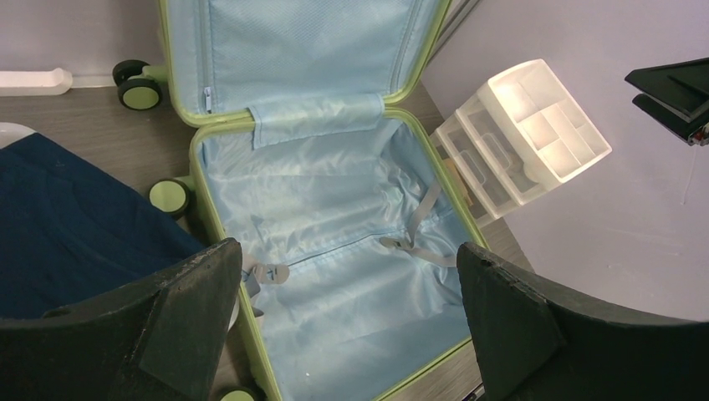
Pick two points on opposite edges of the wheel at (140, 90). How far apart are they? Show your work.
Real size ≈ 4.7 cm
Edges: (140, 78), (140, 110)
Size in pixels = 110 − 78 = 32 px
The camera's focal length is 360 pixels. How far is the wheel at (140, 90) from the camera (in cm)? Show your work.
Distance = focal length × real size ÷ size in pixels = 360 × 4.7 ÷ 32 = 52.9 cm
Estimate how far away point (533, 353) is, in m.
0.09
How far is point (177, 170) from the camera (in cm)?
56.9
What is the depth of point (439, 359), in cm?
49.5
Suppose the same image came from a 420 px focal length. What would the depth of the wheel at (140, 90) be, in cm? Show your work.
Distance = focal length × real size ÷ size in pixels = 420 × 4.7 ÷ 32 = 61.7 cm
